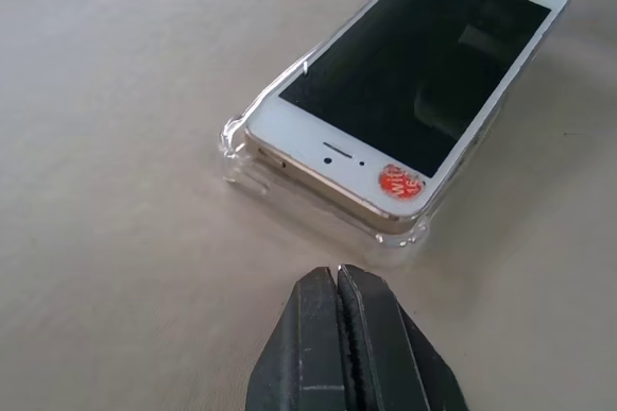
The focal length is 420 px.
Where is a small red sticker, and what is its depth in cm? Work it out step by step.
Position in the image: (396, 181)
Opposite edges: (381, 172), (417, 195)
Size in the image = √((417 - 381)² + (195 - 172)²) = 43 px
Actual size ≈ 1.1 cm
Distance = focal length × actual size / size in the image = 420 × 1.1 / 43 = 10.7 cm
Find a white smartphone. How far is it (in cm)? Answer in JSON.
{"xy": [375, 122], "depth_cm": 11.5}
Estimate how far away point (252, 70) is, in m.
0.137
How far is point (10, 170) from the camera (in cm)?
11.0
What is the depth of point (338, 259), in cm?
11.1
